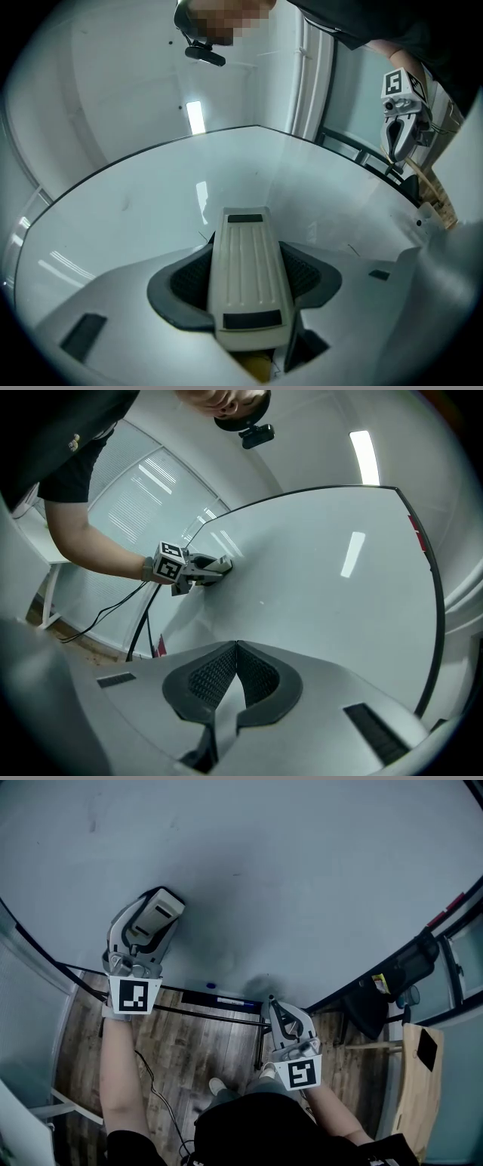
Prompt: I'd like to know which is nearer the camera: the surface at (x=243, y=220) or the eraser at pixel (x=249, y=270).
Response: The eraser at pixel (x=249, y=270)

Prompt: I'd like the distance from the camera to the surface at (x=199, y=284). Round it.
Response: Approx. 8 cm

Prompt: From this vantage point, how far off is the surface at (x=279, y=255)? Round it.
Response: Approx. 9 cm

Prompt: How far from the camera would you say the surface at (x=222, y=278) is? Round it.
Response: Approx. 8 cm

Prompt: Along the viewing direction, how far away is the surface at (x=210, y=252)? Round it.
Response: Approx. 9 cm

